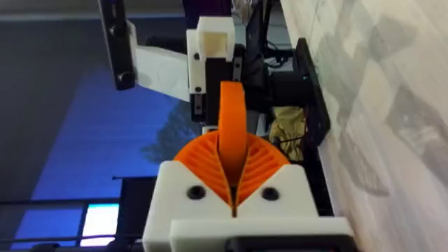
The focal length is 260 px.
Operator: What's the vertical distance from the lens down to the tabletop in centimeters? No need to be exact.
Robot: It's 16 cm up.
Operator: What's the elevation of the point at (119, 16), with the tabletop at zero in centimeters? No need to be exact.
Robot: It's 28 cm up.
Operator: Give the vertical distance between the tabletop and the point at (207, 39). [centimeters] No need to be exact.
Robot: It's 17 cm up.
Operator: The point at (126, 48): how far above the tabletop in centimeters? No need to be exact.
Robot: It's 28 cm up.
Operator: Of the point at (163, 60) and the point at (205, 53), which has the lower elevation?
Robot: It's the point at (205, 53).
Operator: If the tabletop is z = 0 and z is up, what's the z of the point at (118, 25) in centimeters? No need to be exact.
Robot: It's 28 cm up.
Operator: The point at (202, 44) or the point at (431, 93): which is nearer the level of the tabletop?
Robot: The point at (431, 93) is lower.
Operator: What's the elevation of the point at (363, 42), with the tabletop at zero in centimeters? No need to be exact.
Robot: It's 0 cm up.
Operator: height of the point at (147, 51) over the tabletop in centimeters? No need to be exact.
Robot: It's 25 cm up.
